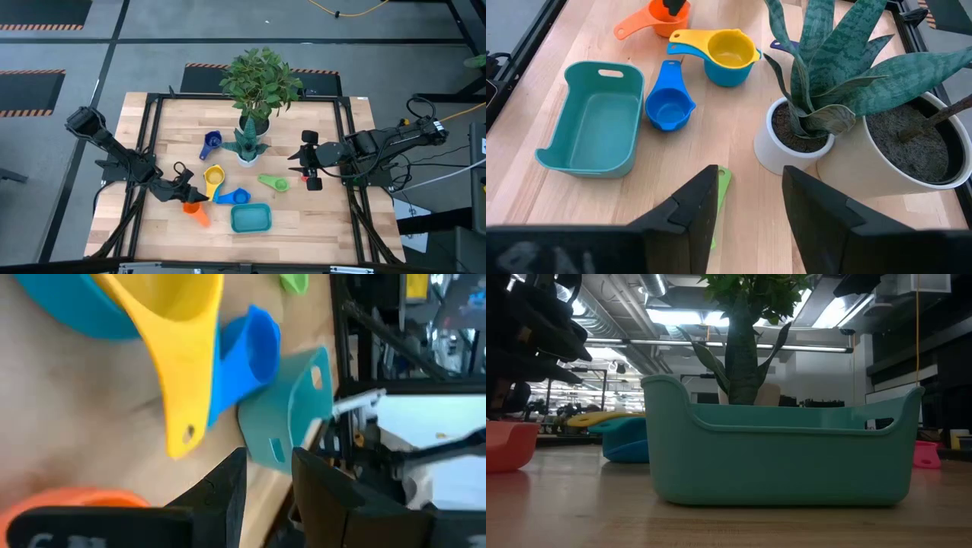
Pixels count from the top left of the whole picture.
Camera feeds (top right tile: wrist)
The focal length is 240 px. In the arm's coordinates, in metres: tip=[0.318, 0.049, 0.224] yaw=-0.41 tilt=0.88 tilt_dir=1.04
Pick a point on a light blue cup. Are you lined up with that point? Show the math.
Light blue cup: at (727, 70)
Where the gripper would land if lowered vertically: (710, 240)
Gap right in the image ≈ 0.015 m
Gap up in the image ≈ 0.242 m
Image right, in the arm's axes = (cos(yaw), sin(yaw)) = (cos(-0.41), sin(-0.41)) = (0.917, -0.399)
Image up, in the arm's axes = (-sin(yaw), cos(yaw)) = (0.399, 0.917)
Move = gap right × image right + gap up × image up = 0.015 × (0.917, -0.399) + 0.242 × (0.399, 0.917) = (0.110, 0.216) m
New position = tip + move = (0.318, 0.049) + (0.110, 0.216) = (0.428, 0.265) m
Distance to move = √(0.110² + 0.216²) = 0.242 m
Lined up (within 0.02 m)? 0.242 ≥ 0.02, so no
